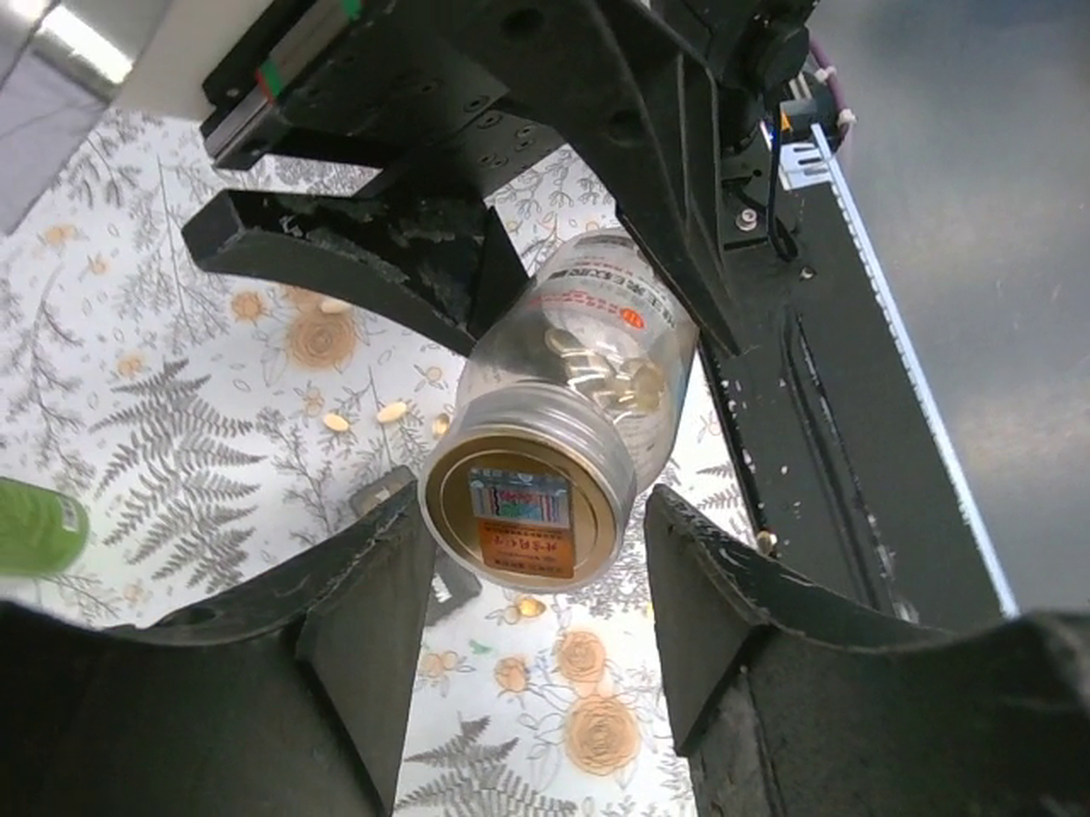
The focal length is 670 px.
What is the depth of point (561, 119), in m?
0.13
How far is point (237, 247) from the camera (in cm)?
14.2
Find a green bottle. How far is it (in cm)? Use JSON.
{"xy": [43, 523], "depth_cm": 34.9}
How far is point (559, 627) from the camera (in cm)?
37.5
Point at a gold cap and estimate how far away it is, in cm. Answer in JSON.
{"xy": [554, 548], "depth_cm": 12.5}
